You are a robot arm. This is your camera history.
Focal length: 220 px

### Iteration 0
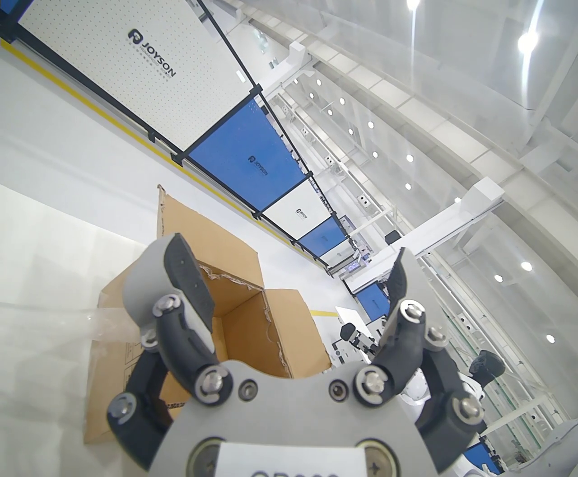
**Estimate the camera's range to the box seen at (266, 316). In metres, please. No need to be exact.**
About 0.6m

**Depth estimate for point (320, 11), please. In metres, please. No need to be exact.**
About 7.8m

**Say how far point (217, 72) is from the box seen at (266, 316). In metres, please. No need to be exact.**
About 2.3m


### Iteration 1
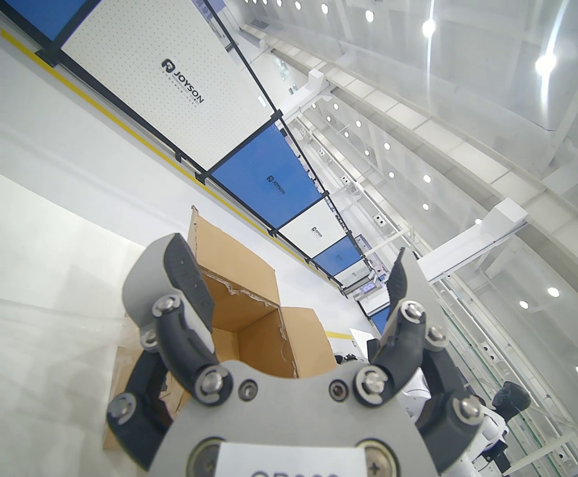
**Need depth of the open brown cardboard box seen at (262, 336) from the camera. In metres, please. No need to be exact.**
About 0.6m

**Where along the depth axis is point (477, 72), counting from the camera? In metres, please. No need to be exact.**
About 5.1m

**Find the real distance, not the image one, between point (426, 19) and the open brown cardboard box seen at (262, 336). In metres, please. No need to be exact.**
About 8.6m


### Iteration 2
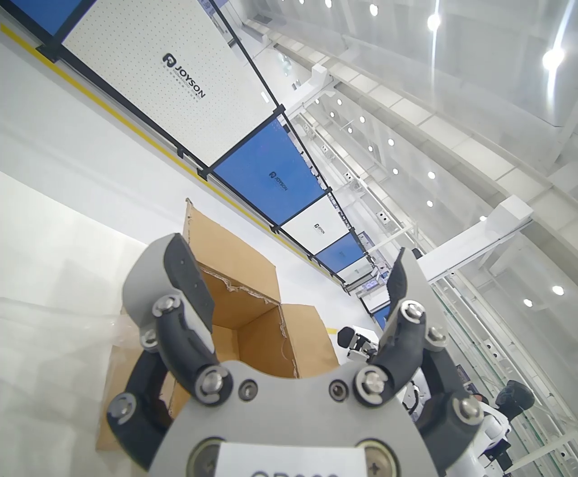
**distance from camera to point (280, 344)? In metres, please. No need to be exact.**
About 0.5m

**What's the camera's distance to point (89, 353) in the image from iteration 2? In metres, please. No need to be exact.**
About 0.3m

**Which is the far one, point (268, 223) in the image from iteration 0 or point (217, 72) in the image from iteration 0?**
Point (268, 223) in the image from iteration 0

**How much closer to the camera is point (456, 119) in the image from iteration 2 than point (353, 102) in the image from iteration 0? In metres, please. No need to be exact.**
2.3m

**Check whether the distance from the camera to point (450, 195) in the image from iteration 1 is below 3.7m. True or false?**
False

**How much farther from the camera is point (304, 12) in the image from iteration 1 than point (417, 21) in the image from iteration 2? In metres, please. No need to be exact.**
2.2m

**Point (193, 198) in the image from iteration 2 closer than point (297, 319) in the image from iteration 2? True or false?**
False

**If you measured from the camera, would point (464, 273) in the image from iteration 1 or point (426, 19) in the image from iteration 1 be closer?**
Point (426, 19) in the image from iteration 1

